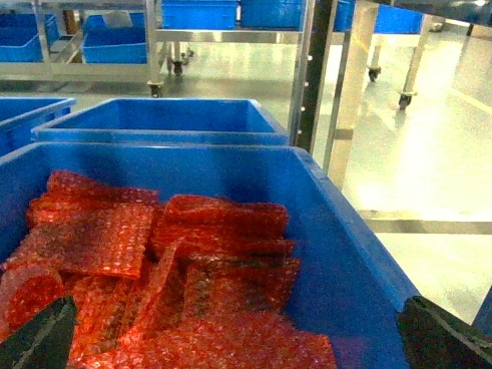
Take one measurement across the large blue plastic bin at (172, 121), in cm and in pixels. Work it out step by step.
Actual size ≈ 35.2 cm
Opposite edges: (53, 120), (278, 122)
Apparent size = √((278 - 53)² + (122 - 120)²) = 225 px
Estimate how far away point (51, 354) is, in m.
0.08
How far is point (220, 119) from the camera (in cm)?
95.4
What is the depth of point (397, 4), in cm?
56.1
